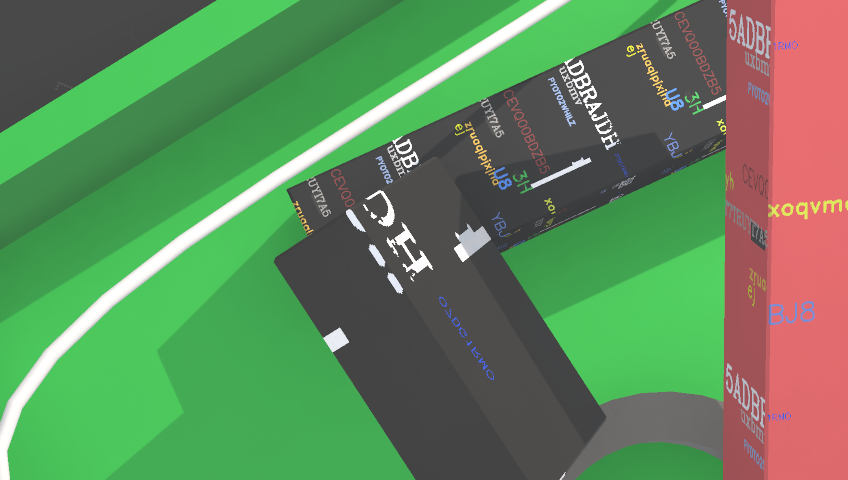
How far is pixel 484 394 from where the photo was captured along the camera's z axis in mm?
515

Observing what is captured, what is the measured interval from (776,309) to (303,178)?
0.176 metres

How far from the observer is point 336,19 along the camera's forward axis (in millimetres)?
607

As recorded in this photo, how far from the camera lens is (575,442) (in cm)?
54.6

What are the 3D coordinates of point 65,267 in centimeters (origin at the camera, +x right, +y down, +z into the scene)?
(-11.3, 0.9, 62.5)

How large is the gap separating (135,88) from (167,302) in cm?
9.0

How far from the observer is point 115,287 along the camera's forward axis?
1.564ft

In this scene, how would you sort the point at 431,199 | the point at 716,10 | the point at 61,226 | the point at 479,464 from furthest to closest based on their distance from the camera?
1. the point at 61,226
2. the point at 716,10
3. the point at 431,199
4. the point at 479,464

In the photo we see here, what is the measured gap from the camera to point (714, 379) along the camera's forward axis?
24.41 inches

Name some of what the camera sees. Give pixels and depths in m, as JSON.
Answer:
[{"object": "box", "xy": [442, 336], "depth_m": 0.512}]

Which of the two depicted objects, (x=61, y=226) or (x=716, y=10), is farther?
(x=61, y=226)

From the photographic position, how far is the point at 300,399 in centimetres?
62.0

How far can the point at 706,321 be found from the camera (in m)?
0.622

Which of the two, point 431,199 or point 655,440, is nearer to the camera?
point 431,199

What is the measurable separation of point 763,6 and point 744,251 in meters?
0.069

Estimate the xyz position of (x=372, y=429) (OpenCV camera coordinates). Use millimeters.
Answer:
(-16, 59, 619)

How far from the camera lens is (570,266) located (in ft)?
2.049

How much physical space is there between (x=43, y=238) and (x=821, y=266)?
250mm
